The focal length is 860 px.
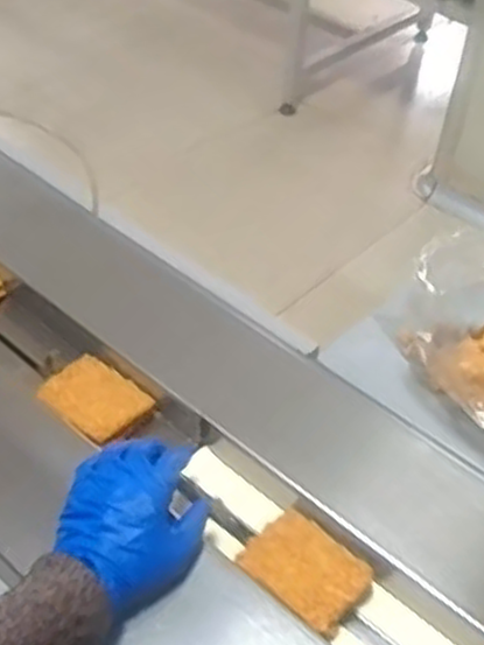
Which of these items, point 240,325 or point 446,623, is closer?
point 446,623

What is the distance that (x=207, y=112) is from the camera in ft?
8.63

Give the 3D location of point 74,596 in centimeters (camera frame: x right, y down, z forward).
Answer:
(-10.8, 17.7, 55.3)

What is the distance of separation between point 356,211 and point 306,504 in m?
1.66

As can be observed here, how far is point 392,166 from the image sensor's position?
243.6 centimetres

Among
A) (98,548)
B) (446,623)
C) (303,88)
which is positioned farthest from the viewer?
(303,88)

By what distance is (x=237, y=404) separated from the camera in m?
0.84

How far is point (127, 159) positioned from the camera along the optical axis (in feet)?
8.11

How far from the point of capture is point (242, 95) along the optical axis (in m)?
2.68

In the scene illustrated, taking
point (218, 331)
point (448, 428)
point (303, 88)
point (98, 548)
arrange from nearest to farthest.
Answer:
point (98, 548), point (448, 428), point (218, 331), point (303, 88)

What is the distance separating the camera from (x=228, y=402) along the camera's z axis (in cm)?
85.0

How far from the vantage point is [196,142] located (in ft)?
8.36

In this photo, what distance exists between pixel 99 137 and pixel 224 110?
39.4cm

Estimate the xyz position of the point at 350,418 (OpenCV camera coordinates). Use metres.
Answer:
(0.101, 0.089, 0.798)

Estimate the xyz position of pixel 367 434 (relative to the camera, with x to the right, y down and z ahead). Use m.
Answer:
(0.115, 0.102, 0.785)

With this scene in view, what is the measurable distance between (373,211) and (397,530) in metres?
1.64

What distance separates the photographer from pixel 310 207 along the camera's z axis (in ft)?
7.69

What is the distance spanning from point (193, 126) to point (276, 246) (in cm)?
56.1

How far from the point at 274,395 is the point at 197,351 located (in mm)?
101

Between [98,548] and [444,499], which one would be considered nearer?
[98,548]

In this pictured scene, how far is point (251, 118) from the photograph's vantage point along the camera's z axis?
8.560 ft

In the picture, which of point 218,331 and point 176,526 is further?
point 218,331

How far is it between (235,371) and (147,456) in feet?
0.70
